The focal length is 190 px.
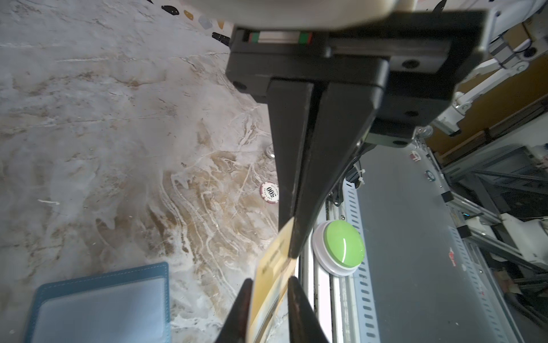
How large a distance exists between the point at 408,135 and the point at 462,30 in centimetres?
5.0

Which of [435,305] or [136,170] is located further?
[435,305]

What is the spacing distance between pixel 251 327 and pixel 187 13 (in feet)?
2.31

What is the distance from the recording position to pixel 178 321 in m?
0.20

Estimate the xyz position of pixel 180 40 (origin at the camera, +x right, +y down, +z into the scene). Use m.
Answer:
(-0.205, -0.297, 0.439)

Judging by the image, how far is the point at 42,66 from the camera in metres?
0.28

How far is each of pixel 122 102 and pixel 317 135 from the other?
34.7 cm

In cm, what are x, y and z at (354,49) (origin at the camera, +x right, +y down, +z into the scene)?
(3.5, -5.0, 7.9)

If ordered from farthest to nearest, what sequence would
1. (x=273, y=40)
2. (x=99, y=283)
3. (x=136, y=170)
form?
(x=136, y=170) → (x=99, y=283) → (x=273, y=40)

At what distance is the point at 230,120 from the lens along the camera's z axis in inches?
15.03

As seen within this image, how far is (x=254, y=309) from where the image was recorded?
2.63 inches

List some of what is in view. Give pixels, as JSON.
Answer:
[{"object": "yellow-tan card", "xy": [268, 296]}]

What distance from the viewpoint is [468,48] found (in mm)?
66

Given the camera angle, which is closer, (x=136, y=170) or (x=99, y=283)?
(x=99, y=283)

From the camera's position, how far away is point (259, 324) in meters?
0.08

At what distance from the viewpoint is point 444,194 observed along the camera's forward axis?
2.037 ft

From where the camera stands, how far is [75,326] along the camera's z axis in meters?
0.17

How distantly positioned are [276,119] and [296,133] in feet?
0.04
